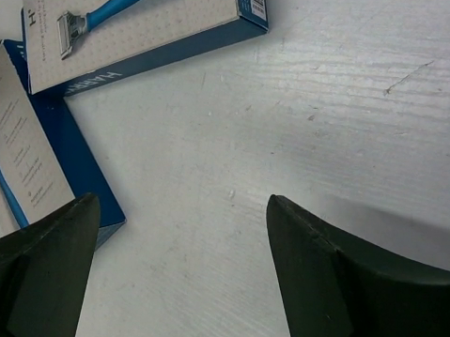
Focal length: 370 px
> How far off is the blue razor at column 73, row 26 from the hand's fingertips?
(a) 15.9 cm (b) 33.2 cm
(a)
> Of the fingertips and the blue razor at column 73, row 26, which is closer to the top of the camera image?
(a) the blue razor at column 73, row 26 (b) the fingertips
(a)
